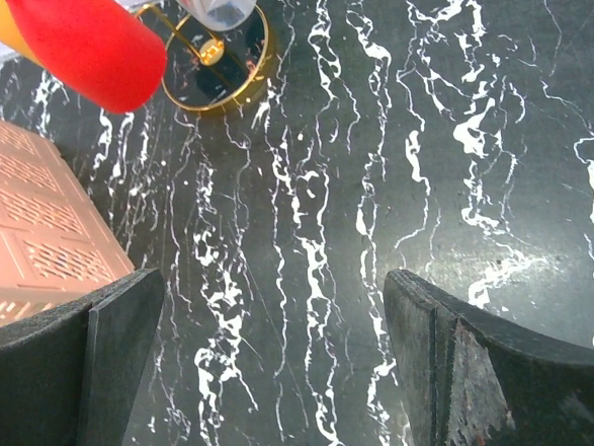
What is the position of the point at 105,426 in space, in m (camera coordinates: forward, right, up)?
(0.103, -0.051, -0.054)

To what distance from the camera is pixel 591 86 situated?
1.143ft

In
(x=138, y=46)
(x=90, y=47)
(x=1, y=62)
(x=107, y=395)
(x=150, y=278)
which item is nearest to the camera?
(x=107, y=395)

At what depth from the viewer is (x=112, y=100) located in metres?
0.337

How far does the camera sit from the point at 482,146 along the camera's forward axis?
1.218 ft

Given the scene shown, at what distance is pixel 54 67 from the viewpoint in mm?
302

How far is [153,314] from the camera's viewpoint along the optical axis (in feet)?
0.465

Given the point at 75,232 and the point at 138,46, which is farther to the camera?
the point at 75,232

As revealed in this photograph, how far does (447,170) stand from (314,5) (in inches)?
10.29

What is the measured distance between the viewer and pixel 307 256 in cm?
41.2

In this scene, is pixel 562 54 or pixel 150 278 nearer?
pixel 150 278

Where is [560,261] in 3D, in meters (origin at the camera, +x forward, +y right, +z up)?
(0.329, 0.218, -0.031)

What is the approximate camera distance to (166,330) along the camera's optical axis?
0.456 metres

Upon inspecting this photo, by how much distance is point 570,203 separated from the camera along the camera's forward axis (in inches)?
13.21

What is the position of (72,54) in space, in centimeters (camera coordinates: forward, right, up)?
(29.2, -16.6, 12.5)

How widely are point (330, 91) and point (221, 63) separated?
0.474 feet

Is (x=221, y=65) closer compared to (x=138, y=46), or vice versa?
(x=138, y=46)

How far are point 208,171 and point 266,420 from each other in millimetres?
284

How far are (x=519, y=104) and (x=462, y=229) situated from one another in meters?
0.126

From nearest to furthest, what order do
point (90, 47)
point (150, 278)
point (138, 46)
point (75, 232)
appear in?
point (150, 278)
point (90, 47)
point (138, 46)
point (75, 232)

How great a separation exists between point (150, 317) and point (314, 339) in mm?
274

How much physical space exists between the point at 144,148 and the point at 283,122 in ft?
0.665

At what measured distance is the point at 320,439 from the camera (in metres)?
0.368
